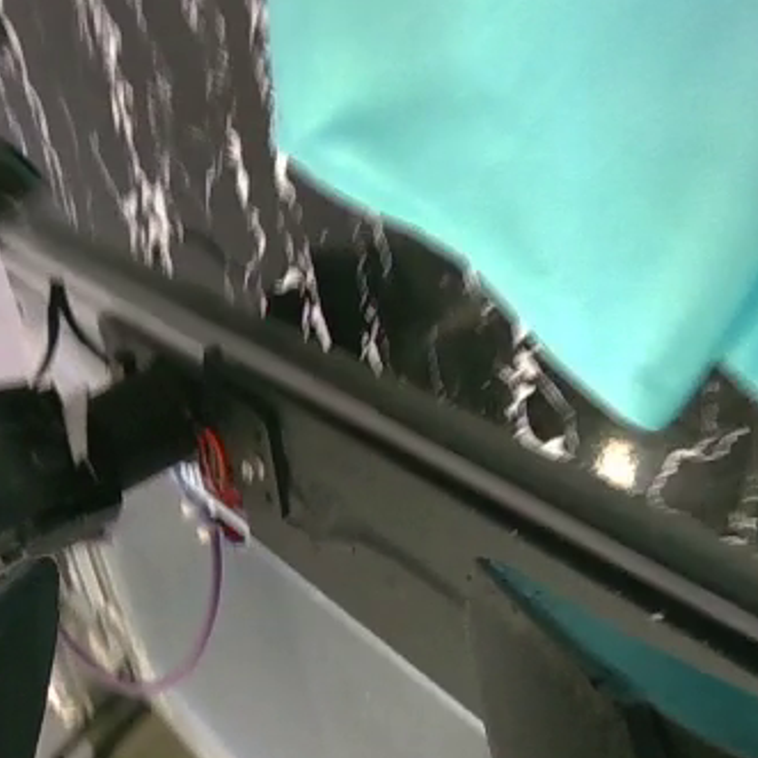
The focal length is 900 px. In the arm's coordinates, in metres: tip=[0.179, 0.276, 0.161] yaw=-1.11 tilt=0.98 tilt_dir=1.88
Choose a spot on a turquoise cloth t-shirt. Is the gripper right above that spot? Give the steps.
Turquoise cloth t-shirt: pixel (697, 127)
Spot straight below the gripper: (737, 323)
Offset right in the image ≈ -0.024 m
Offset up in the image ≈ 0.037 m
Image right, in the arm's axes = (cos(yaw), sin(yaw)) = (cos(-1.11), sin(-1.11)) = (0.445, -0.896)
Image up, in the arm's axes = (-sin(yaw), cos(yaw)) = (0.896, 0.445)
Move = offset right × image right + offset up × image up = -0.024 × (0.445, -0.896) + 0.037 × (0.896, 0.445) = (0.022, 0.038) m
Goal = tip + move = (0.179, 0.276) + (0.022, 0.038) = (0.201, 0.314) m
Distance to move = √(0.022² + 0.038²) = 0.044 m
Lined up (within 0.02 m)? 0.044 ≥ 0.02, so no
